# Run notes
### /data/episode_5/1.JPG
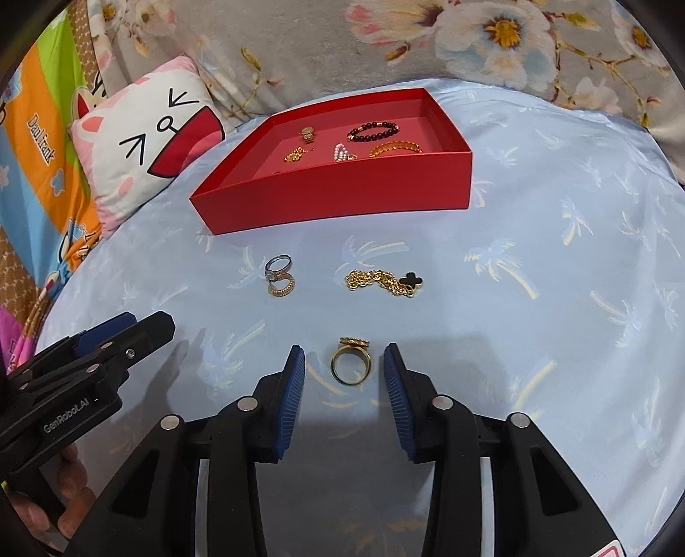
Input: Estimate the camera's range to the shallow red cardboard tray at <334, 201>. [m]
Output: 0.198m
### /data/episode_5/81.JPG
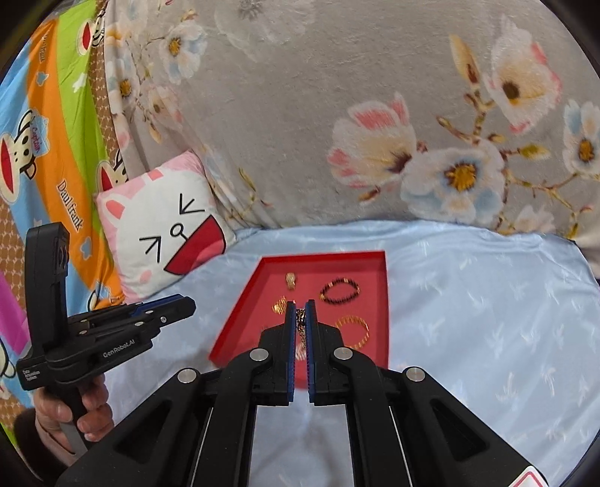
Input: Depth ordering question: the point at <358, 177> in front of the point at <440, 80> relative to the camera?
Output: No
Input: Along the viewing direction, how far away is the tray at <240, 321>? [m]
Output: 0.372m
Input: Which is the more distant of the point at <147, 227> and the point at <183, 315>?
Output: The point at <147, 227>
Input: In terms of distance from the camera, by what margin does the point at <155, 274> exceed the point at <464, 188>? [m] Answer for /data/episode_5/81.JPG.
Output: 0.150m
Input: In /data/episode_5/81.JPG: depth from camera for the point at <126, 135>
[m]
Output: 0.484m
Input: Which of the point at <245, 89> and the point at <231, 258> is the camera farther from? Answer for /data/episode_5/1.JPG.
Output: The point at <245, 89>
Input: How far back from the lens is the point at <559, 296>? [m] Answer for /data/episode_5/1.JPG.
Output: 0.122m
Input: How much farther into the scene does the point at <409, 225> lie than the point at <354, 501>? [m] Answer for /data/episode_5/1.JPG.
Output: 0.099m
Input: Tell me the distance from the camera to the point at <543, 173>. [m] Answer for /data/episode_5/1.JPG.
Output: 0.187m
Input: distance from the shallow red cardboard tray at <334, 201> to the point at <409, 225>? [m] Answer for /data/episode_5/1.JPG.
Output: 0.060m
